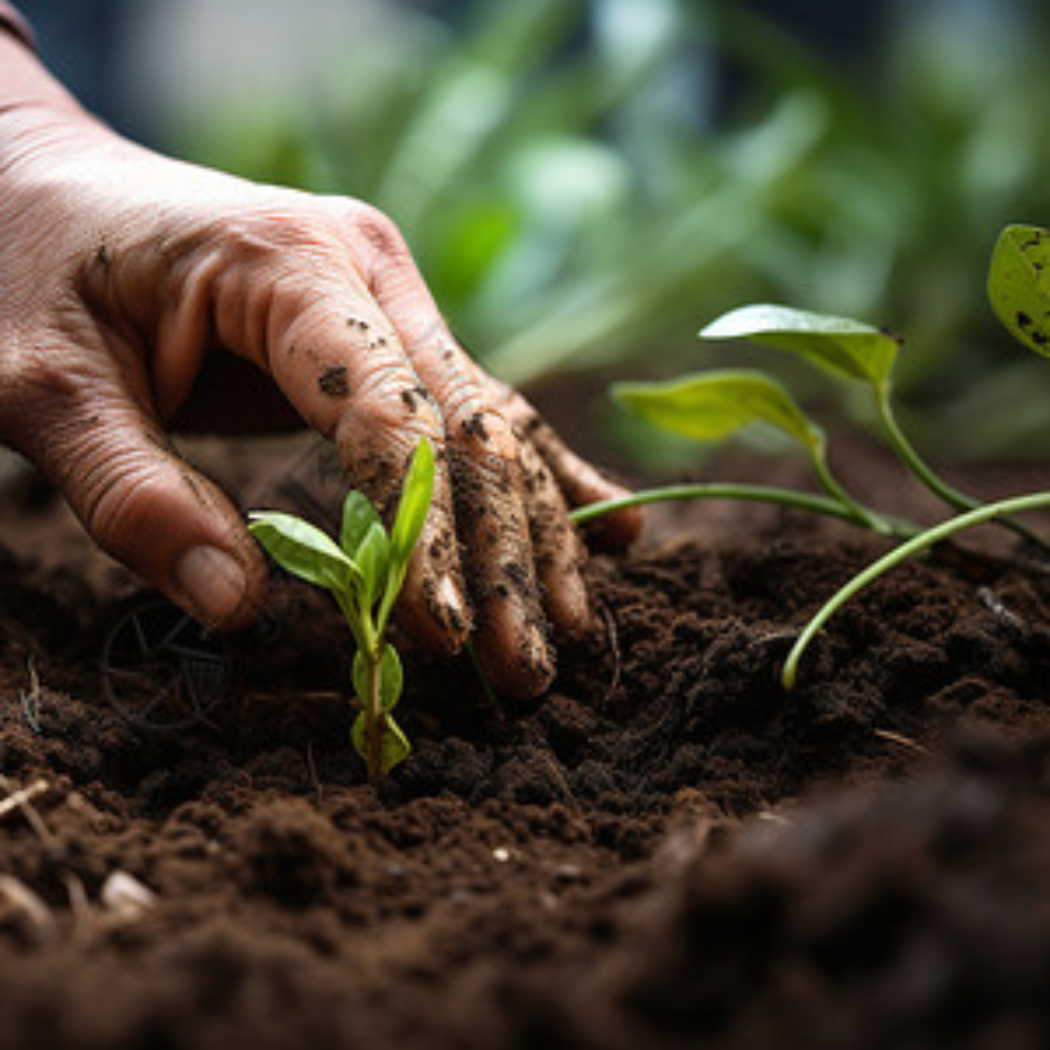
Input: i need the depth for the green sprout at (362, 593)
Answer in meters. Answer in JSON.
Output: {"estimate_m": 0.312}
